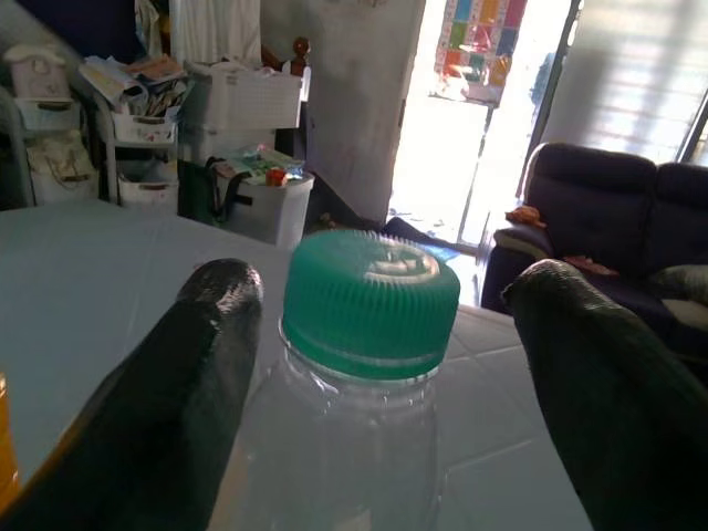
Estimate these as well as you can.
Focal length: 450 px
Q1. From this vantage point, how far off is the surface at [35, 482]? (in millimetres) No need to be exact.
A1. 54

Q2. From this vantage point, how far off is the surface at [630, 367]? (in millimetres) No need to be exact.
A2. 65

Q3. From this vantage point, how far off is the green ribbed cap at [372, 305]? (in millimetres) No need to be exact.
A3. 80

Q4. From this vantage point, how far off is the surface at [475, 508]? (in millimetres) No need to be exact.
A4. 296

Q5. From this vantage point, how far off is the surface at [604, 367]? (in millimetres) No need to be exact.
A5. 69

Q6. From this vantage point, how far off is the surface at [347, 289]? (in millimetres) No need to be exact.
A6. 79

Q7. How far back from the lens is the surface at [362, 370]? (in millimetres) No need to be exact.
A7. 90

